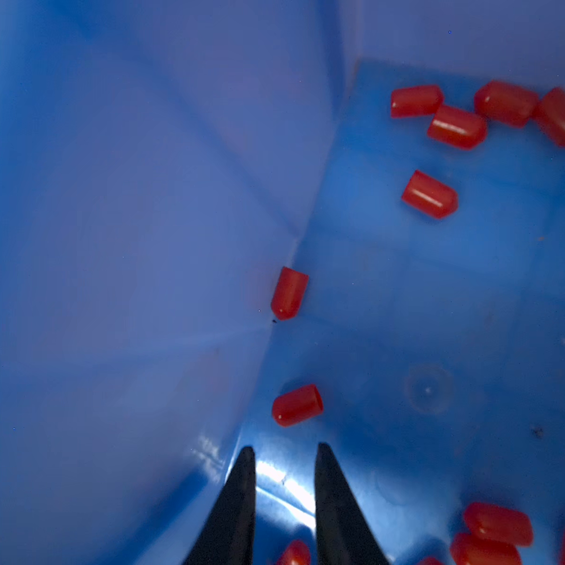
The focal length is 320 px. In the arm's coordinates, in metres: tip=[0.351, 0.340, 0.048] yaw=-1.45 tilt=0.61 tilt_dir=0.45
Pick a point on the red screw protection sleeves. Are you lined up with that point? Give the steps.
Red screw protection sleeves: pixel (298, 405)
Going straight down, the gripper lands at: (307, 428)
Gap right in the image ~ -0.003 m
Gap up in the image ~ 0.009 m
Image right, in the arm's axes = (cos(yaw), sin(yaw)) = (cos(-1.45), sin(-1.45)) = (0.121, -0.993)
Image up, in the arm's axes = (-sin(yaw), cos(yaw)) = (0.993, 0.121)
Move = gap right * image right + gap up * image up = -0.003 * (0.121, -0.993) + 0.009 * (0.993, 0.121) = (0.009, 0.004) m
Target = tip + move = (0.351, 0.340) + (0.009, 0.004) = (0.360, 0.344) m
Distance to move = sqrt(0.009**2 + 0.004**2) = 0.010 m
Lined up (within 0.02 m)? 0.010 < 0.02, so yes
